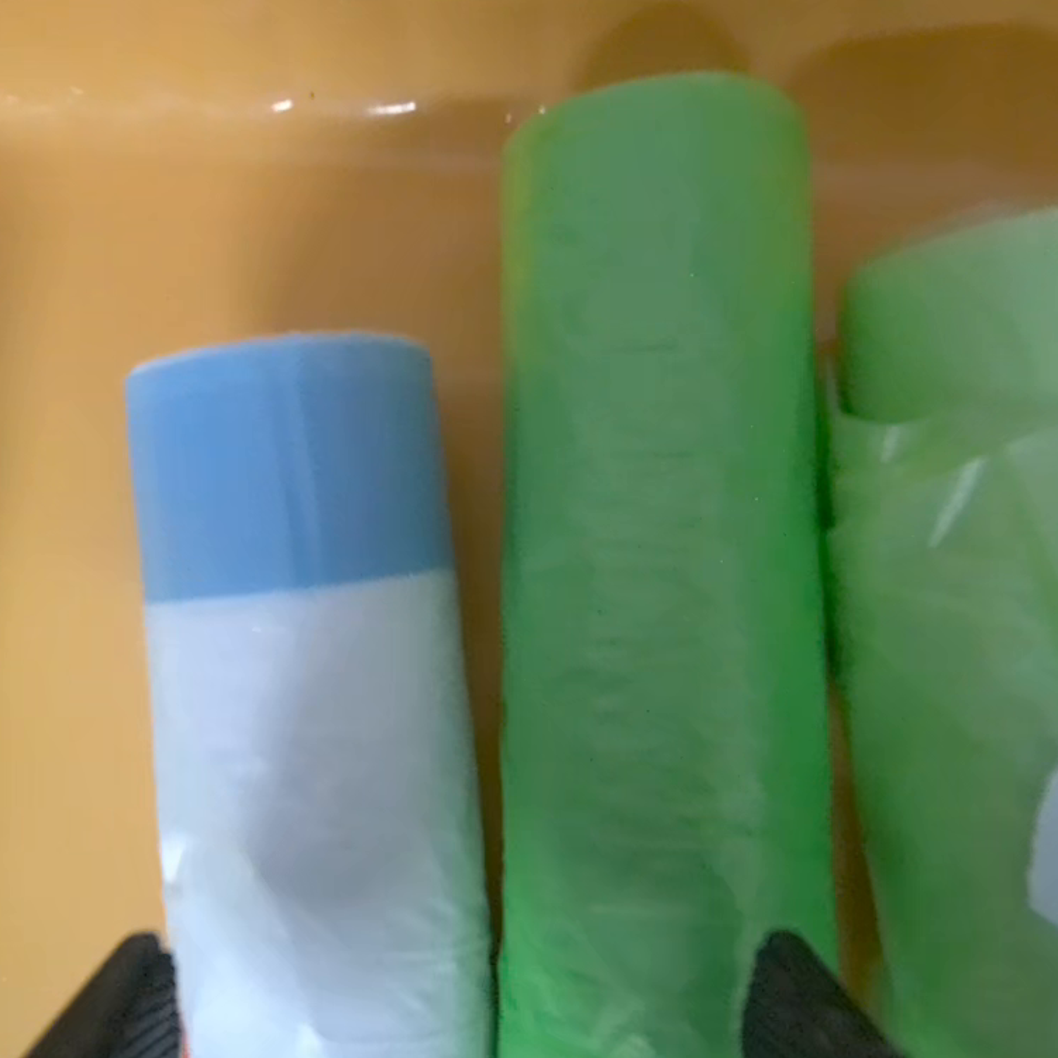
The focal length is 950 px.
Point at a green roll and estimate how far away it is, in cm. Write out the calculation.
Location: (667, 730)
Edges: (504, 699), (824, 701)
Size in pixels = √((824 − 504)² + (701 − 699)²) = 320 px
Physical size ≈ 3.8 cm
Depth = focal length × physical size ÷ size in pixels = 950 × 3.8 ÷ 320 = 11.3 cm
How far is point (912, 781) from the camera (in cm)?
10.5
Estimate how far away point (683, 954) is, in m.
0.107
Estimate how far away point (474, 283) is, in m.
0.159
